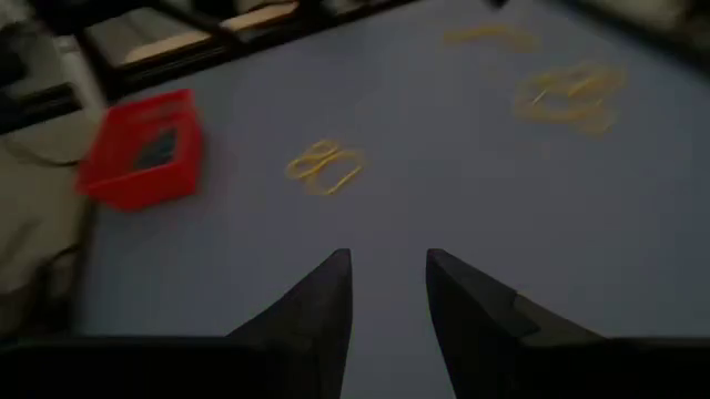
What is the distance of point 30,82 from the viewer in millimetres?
634

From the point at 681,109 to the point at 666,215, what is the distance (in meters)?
0.156

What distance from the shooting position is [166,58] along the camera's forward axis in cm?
61.7

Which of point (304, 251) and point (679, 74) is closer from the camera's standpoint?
point (304, 251)

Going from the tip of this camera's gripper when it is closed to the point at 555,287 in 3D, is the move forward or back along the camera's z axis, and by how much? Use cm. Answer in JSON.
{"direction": "forward", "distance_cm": 17.6}

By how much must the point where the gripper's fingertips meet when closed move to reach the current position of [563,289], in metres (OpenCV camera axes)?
(0.151, 0.051, 0.174)

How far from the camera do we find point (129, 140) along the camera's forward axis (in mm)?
471

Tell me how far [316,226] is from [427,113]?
7.91 inches

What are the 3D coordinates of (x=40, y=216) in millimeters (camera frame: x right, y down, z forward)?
(-383, 17, 431)

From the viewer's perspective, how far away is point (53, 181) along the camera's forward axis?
1.547 ft

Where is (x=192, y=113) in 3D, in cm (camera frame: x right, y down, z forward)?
(-20.8, -11.2, 45.2)

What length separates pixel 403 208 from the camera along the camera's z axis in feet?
1.169

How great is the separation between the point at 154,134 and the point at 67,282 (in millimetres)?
216

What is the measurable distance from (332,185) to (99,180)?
262 millimetres

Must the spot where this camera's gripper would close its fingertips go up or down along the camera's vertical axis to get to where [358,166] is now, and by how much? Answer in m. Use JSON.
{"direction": "up", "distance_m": 0.058}

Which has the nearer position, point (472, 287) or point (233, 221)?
point (472, 287)

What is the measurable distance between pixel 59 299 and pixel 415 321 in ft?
1.045

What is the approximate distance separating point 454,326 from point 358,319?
22.0cm

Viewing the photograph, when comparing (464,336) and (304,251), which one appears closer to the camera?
(464,336)

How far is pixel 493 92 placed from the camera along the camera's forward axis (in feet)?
1.469

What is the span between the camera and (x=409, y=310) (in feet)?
0.955

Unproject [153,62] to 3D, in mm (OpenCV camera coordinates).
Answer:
(-350, -240, 613)

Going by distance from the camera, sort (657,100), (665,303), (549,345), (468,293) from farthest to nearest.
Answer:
1. (657,100)
2. (665,303)
3. (468,293)
4. (549,345)

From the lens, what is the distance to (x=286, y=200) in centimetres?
38.7

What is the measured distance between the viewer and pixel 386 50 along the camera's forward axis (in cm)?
54.8

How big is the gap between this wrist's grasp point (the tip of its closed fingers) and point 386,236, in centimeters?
23.1

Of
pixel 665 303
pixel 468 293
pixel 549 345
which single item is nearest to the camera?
pixel 549 345
